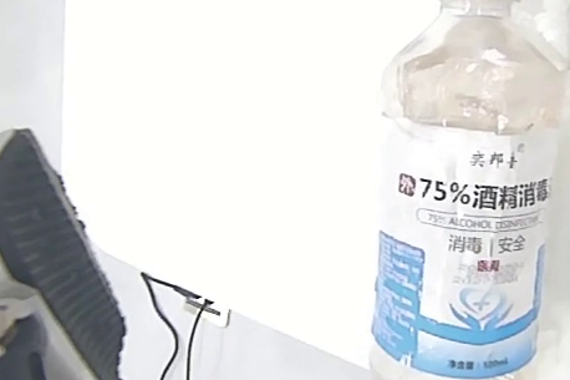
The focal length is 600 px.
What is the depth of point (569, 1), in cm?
23.1
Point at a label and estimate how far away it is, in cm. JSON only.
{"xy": [466, 201], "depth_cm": 20.2}
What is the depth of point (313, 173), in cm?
29.6
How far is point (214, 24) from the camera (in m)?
0.303
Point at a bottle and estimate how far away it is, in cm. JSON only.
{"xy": [471, 101], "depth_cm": 19.7}
